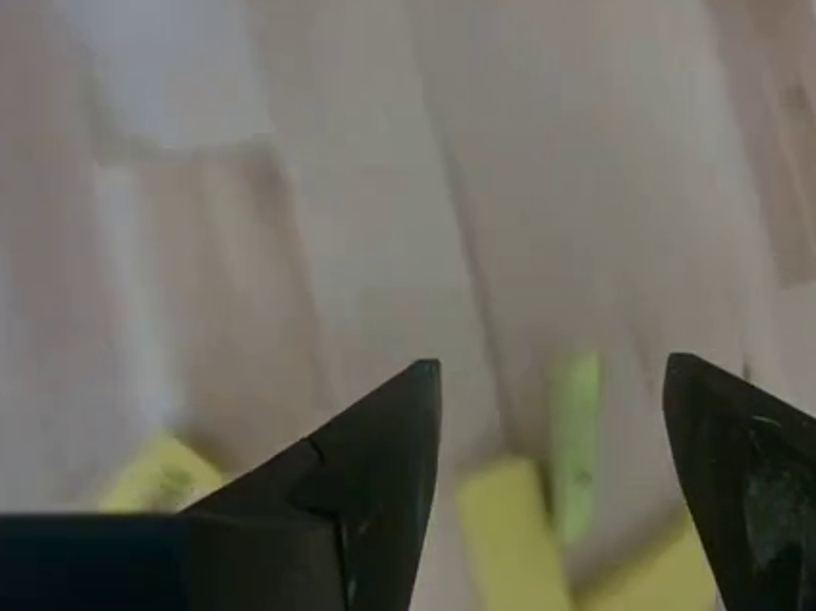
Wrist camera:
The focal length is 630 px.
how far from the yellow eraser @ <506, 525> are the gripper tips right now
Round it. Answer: 3 inches
